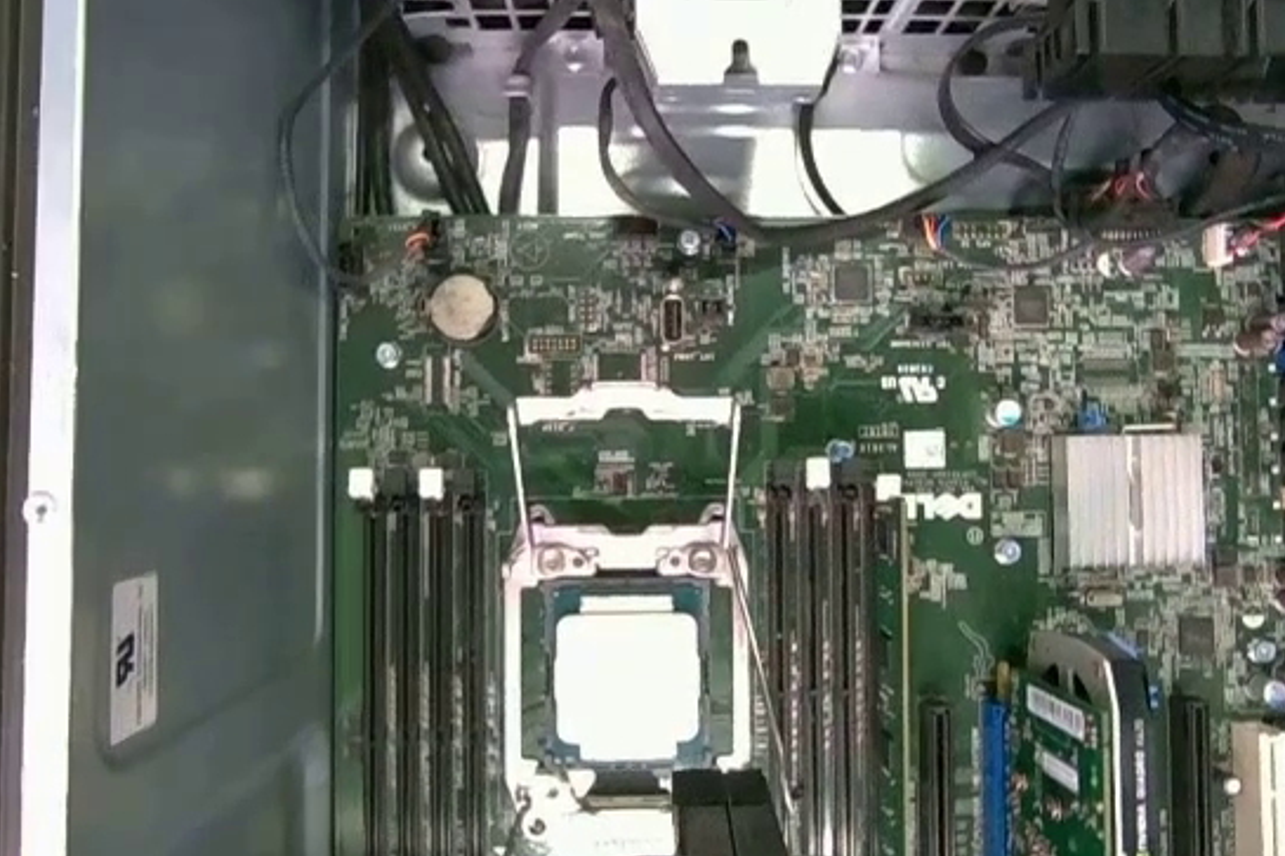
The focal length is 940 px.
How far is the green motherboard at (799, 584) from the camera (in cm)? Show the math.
Actual size ≈ 29.6 cm
Endpoints: (337, 576), (1272, 594)
Size in the image = √((1272 - 337)² + (594 - 576)²) = 935 px
Depth = focal length · actual size / size in the image = 940 · 29.6 / 935 = 29.8 cm
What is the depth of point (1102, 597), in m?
0.293
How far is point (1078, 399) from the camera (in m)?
0.299
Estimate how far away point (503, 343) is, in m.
0.294
